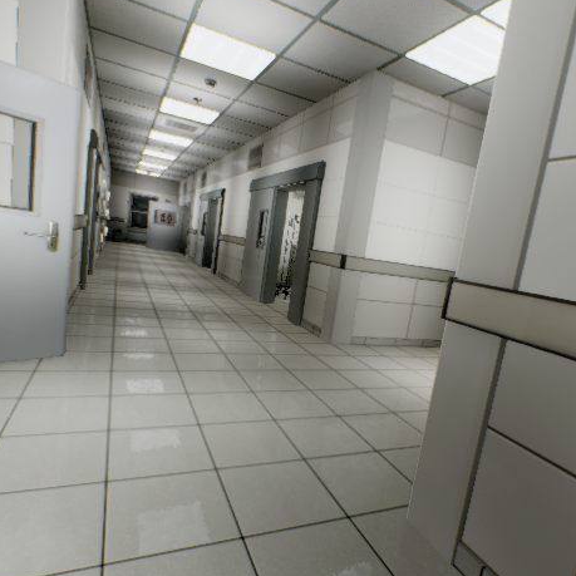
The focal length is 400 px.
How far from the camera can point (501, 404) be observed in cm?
144

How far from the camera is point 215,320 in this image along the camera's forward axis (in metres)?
5.55

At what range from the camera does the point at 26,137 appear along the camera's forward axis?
3.23 m

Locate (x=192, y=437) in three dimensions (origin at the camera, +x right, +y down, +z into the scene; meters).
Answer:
(-0.55, 0.88, 2.34)

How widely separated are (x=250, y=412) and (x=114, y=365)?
1.30 meters

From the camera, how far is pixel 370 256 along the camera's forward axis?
5.13 m

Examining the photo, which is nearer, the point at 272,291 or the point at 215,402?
the point at 215,402

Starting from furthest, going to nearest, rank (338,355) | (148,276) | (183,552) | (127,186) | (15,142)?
(127,186), (148,276), (338,355), (15,142), (183,552)

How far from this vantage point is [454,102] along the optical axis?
5.19 m

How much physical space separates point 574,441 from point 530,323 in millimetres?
393

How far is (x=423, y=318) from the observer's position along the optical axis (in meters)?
5.61

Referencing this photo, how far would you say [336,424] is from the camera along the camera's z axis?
2.74 m

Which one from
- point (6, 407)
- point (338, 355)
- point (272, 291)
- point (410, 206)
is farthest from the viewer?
point (272, 291)

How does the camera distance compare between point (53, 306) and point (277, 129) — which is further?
point (277, 129)

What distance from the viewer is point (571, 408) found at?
1.21m

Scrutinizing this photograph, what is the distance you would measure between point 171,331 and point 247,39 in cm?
333

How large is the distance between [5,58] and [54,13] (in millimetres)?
486

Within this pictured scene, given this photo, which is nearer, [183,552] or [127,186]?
[183,552]

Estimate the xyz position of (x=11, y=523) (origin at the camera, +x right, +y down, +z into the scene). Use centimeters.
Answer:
(-103, 90, 155)

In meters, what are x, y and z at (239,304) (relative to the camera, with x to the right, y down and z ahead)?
(-0.83, 0.31, 7.14)

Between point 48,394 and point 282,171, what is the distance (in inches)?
218

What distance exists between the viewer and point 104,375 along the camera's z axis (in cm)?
312

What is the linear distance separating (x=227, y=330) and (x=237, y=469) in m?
3.08
